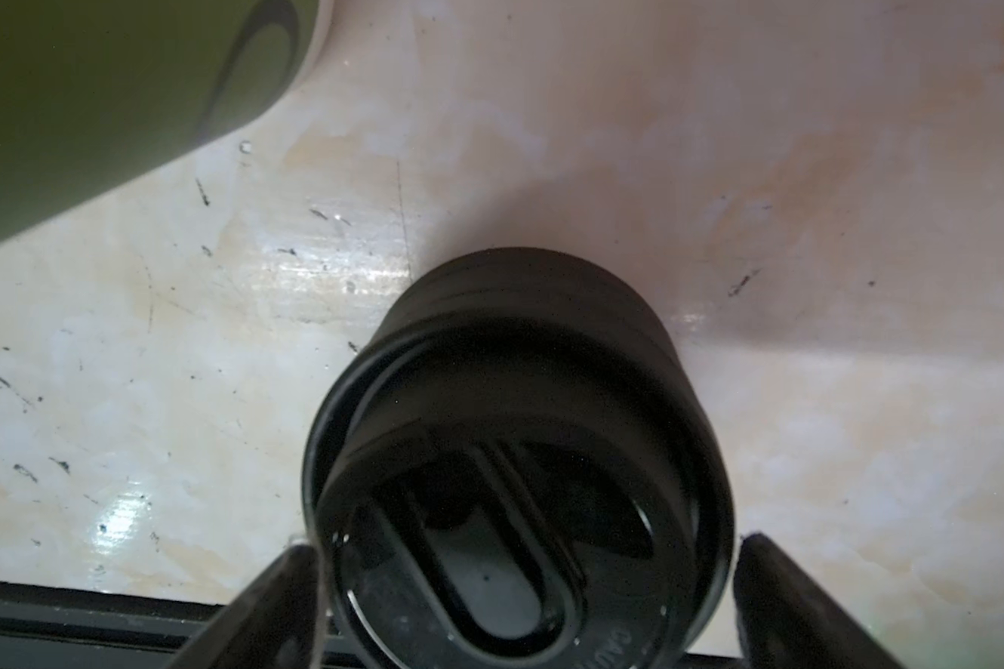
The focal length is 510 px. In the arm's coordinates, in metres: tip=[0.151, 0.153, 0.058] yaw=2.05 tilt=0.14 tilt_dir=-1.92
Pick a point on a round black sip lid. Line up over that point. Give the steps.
Round black sip lid: at (509, 615)
Going straight down, the gripper lands at: (519, 564)
Offset right in the picture ≈ -0.002 m
Offset up in the picture ≈ -0.006 m
Picture right, in the arm's axes = (cos(yaw), sin(yaw)) = (cos(2.05), sin(2.05)) = (-0.461, 0.887)
Picture up, in the arm's axes = (-sin(yaw), cos(yaw)) = (-0.887, -0.461)
Move = offset right * picture right + offset up * picture up = -0.002 * (-0.461, 0.887) + (-0.006) * (-0.887, -0.461) = (0.006, 0.001) m
New position = tip + move = (0.151, 0.153) + (0.006, 0.001) = (0.157, 0.154) m
Length of the move = sqrt(0.006^2 + 0.001^2) = 0.006 m
Lined up before moving (within 0.02 m)? 0.006 < 0.02, so yes
